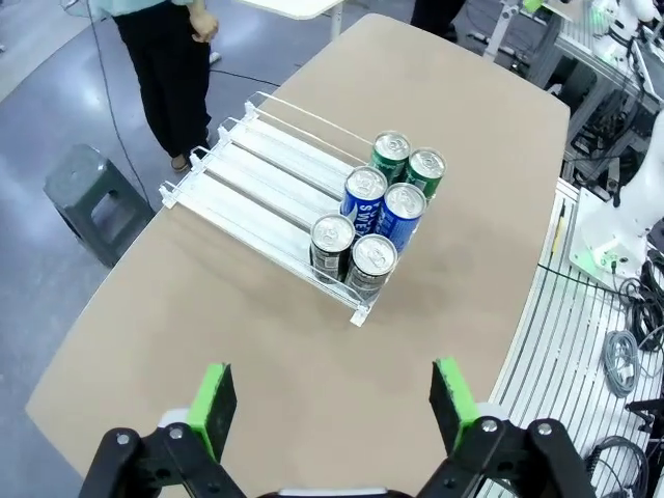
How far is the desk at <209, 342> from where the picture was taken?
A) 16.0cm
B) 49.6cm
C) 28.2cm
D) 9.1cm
B
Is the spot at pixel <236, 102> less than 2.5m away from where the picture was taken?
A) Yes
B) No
A
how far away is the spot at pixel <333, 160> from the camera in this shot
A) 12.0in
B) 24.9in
B
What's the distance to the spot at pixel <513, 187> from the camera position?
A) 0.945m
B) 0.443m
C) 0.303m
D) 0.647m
D
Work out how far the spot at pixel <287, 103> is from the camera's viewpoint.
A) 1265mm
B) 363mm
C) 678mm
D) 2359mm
C
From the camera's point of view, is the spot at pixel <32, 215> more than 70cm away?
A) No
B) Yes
B
